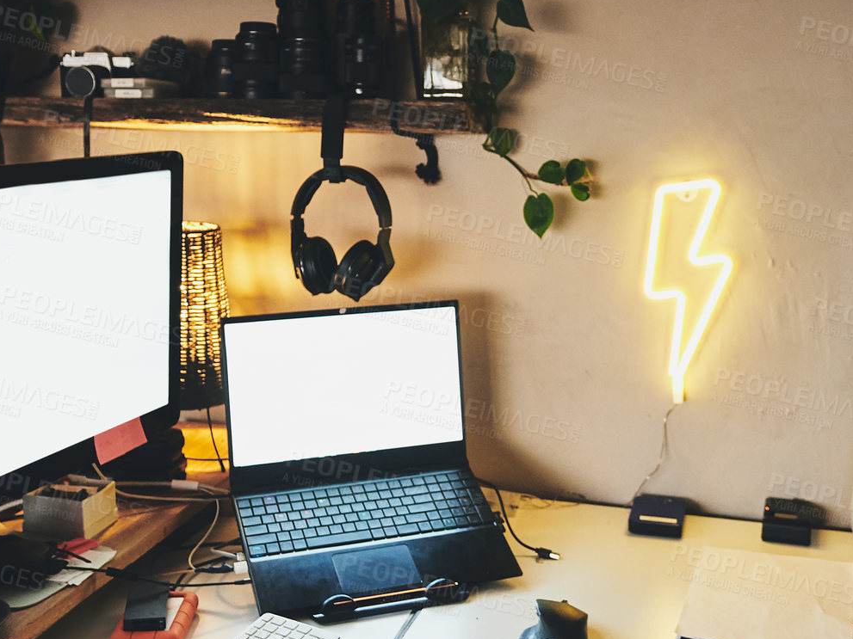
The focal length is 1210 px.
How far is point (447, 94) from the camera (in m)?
1.669
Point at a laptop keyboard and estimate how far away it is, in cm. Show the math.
Location: (358, 513)
Edges: (242, 525), (484, 499)
Apparent size = √((484 − 242)² + (525 − 499)²) = 243 px
Real size ≈ 31.4 cm
Depth = focal length × real size / apparent size = 1210 × 31.4 / 243 = 156.4 cm
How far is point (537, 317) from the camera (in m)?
1.759
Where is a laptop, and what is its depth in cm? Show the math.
Location: (356, 460)
Edges: (312, 314), (396, 609)
Apparent size = √((396 − 312)² + (609 − 314)²) = 307 px
Real size ≈ 41.2 cm
Depth = focal length × real size / apparent size = 1210 × 41.2 / 307 = 162.4 cm
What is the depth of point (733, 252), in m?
1.661
